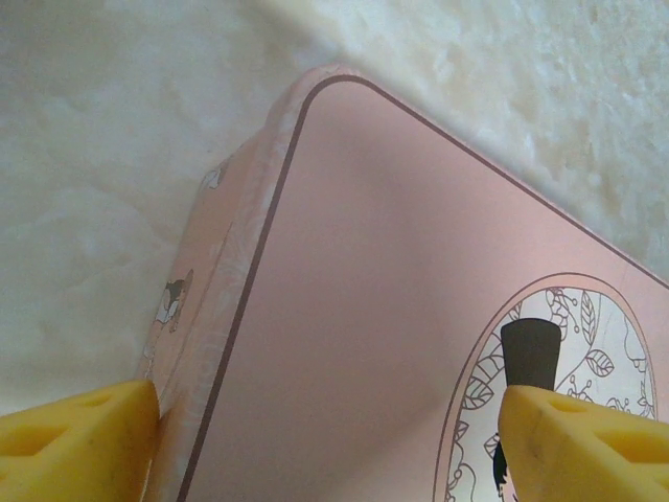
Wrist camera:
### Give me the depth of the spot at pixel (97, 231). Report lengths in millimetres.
139

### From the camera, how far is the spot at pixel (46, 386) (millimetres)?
130

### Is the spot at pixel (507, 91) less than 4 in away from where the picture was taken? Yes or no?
No.

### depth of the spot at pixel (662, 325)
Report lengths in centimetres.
16.2

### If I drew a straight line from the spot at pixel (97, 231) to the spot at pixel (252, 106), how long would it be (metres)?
0.078

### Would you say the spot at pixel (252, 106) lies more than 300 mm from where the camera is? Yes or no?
No.

